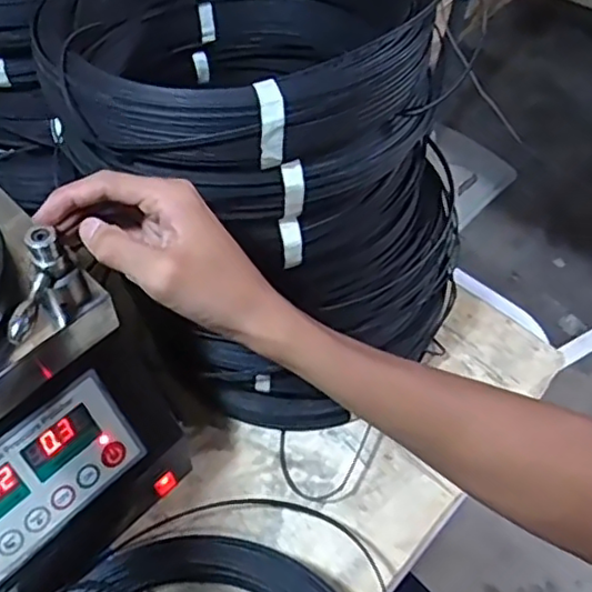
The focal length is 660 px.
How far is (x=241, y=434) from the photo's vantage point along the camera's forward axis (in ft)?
2.125

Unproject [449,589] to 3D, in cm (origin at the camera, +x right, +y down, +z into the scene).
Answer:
(28.3, 55.0, 134.4)

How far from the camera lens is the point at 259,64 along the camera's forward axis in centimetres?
66.2

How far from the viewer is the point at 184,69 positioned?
0.664 m

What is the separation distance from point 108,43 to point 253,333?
32.4 centimetres

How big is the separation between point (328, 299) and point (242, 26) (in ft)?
0.981

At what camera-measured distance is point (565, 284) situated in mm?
1779

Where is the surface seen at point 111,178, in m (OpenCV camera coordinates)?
(-0.107, -0.068, 0.370)

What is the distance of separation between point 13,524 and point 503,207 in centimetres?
176.3

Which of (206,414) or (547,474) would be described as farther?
(206,414)

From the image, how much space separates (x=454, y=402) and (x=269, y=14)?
406 millimetres

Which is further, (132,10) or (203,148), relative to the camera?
(132,10)

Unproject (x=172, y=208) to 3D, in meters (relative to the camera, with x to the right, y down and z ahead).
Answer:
(-0.071, -0.050, 0.368)

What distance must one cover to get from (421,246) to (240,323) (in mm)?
275

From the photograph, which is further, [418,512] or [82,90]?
[418,512]

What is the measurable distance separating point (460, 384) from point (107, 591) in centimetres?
32.0

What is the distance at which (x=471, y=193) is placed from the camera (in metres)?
1.912

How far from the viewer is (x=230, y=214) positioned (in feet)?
1.531

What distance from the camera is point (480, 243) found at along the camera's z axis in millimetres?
1765

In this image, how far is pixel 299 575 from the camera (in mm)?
536

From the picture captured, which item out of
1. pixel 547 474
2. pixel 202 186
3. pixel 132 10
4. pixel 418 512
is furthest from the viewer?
pixel 418 512

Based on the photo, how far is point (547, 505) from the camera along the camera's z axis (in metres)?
0.408

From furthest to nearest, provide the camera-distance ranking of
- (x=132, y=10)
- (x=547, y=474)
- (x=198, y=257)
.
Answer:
(x=132, y=10) → (x=547, y=474) → (x=198, y=257)
